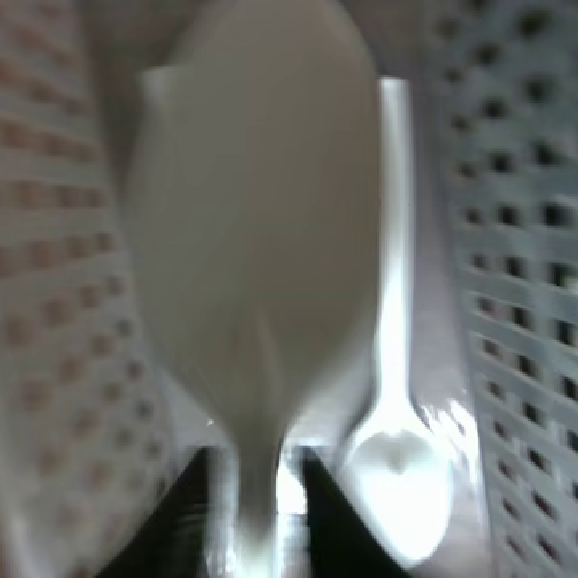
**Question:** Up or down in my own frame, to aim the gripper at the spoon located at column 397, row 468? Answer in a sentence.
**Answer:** For pointing at the spoon located at column 397, row 468, the required vertical shift in the gripper's frame is down.

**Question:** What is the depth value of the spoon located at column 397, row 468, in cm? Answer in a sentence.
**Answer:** That's 18.1cm.

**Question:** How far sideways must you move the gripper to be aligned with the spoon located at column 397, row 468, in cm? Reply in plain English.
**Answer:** 5.2cm right to line up with the spoon located at column 397, row 468.

